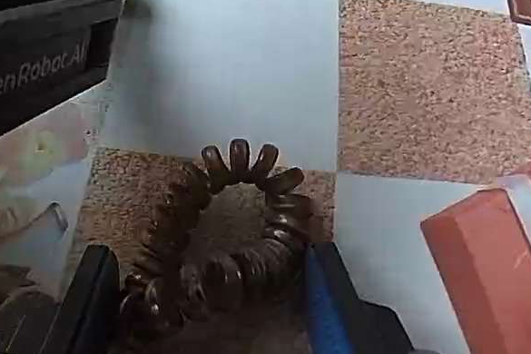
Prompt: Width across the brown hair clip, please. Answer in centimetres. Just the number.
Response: 4.4

